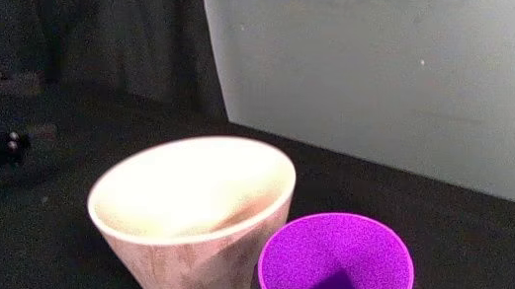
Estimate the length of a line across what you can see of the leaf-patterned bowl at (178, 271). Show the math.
True span ≈ 12.8 cm
Edge pixels: (128, 270), (283, 154)
Span in the image = √((283 − 128)² + (270 − 154)²) = 194 px
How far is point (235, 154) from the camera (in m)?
0.32
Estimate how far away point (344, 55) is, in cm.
74.7
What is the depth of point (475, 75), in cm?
62.6
